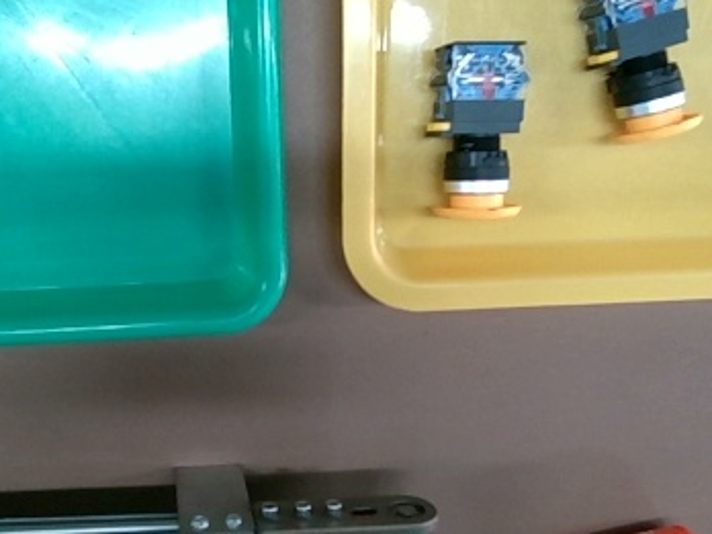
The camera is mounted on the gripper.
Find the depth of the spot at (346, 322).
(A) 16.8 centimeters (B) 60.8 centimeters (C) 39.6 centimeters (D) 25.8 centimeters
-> C
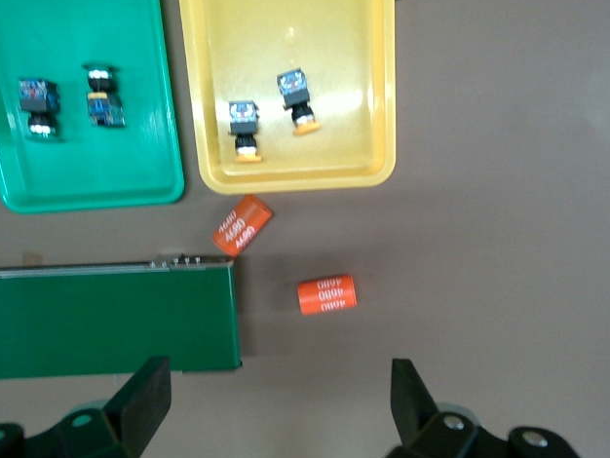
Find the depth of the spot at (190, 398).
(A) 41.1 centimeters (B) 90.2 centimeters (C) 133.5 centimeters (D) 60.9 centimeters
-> D
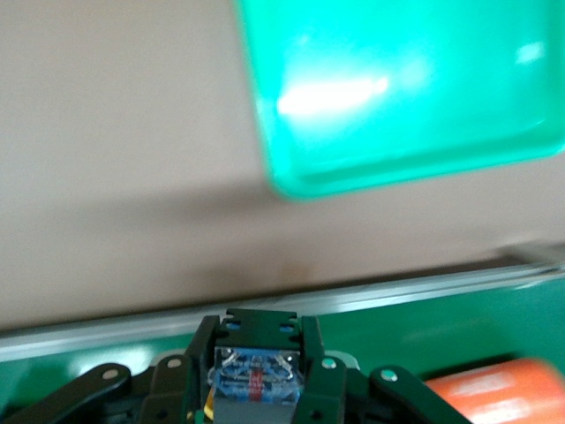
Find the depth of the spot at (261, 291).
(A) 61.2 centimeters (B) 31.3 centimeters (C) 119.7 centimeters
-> B
